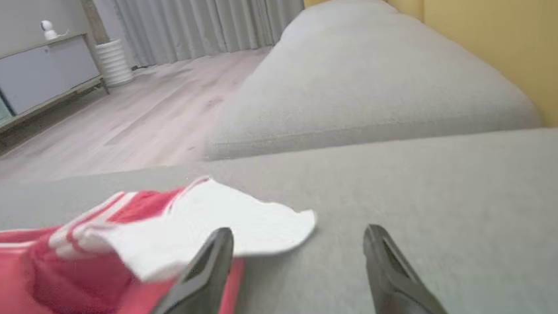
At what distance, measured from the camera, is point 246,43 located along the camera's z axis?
362.9 cm

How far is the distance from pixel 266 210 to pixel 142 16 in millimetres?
4030

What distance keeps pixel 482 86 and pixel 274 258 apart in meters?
0.485

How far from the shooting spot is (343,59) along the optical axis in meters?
0.726

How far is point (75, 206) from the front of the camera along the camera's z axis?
347mm

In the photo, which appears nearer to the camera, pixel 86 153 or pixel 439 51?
pixel 439 51

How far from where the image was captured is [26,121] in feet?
8.599

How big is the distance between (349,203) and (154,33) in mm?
4009

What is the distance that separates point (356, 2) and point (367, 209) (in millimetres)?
1912

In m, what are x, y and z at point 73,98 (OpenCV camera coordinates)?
(-1.804, -0.499, 3.027)

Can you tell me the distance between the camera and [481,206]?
0.716ft

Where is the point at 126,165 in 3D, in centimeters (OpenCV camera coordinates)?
(-65.5, 4.1, 144.1)

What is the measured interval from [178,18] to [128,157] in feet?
8.465

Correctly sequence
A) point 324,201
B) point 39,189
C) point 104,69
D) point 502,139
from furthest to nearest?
point 104,69, point 39,189, point 502,139, point 324,201

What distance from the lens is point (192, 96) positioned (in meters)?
2.319

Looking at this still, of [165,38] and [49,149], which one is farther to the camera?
[165,38]

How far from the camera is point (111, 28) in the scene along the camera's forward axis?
3.532 meters

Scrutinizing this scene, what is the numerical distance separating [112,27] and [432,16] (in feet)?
10.891

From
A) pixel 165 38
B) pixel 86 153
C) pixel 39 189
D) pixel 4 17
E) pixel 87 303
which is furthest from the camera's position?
pixel 165 38

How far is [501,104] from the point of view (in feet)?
1.565

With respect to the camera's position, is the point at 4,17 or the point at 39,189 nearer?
the point at 39,189

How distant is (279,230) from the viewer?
22.2cm

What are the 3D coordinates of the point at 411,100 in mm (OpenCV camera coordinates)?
(204, -85, 510)
